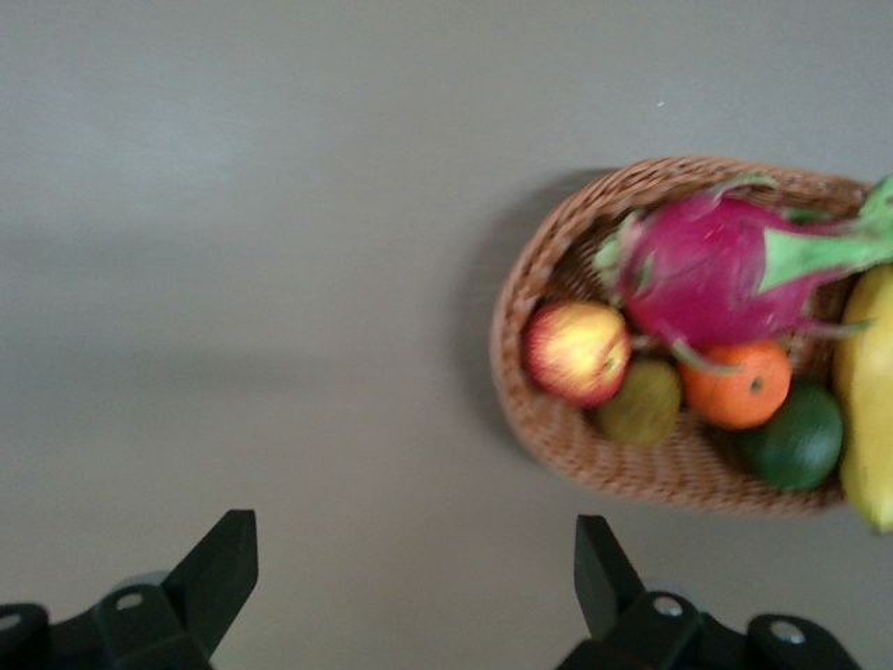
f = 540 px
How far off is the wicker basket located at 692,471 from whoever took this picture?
16.2 in
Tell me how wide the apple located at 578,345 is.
2.8 in
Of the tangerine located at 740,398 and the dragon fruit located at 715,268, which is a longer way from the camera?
the tangerine
